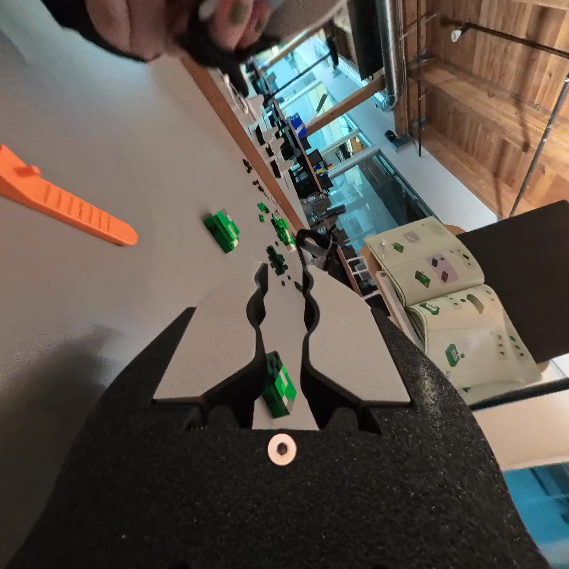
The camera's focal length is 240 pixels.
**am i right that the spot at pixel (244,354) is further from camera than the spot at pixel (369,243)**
no

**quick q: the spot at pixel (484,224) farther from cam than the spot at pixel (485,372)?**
yes

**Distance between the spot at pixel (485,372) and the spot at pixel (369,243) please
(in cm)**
33.1 cm

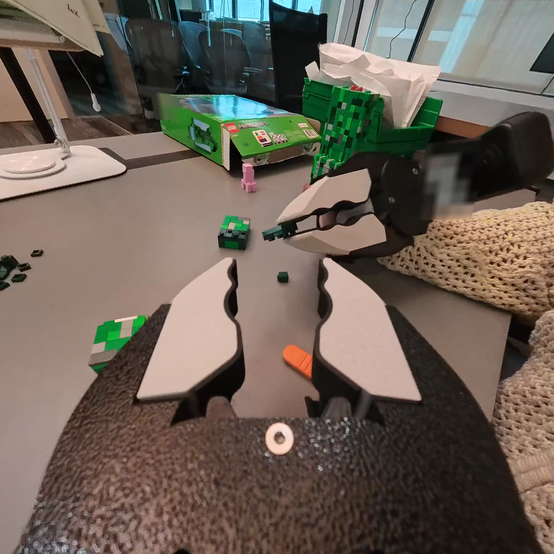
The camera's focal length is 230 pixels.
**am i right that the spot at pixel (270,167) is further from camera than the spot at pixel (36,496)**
yes

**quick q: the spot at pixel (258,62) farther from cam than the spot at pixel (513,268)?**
yes

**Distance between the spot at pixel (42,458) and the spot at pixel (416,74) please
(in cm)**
83.2 cm

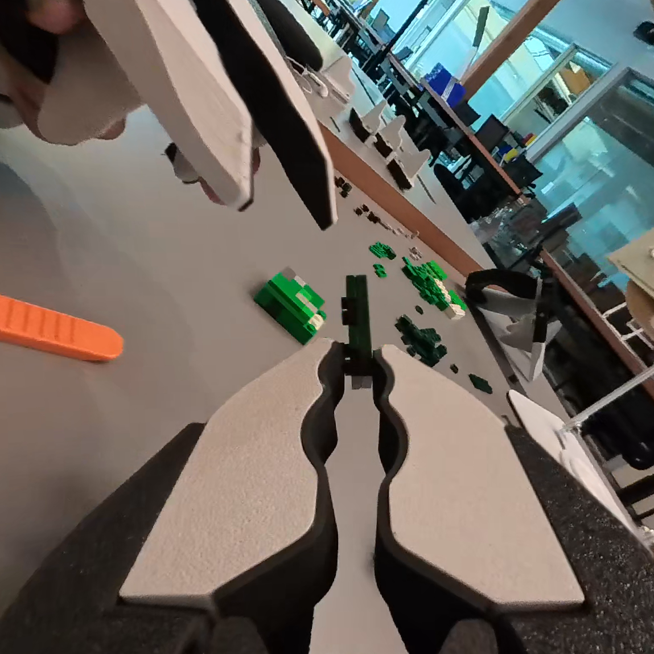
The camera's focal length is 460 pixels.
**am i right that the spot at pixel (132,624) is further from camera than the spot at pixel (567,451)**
no

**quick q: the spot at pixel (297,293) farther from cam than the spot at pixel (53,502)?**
yes

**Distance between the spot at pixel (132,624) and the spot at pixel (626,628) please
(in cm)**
6.5 cm

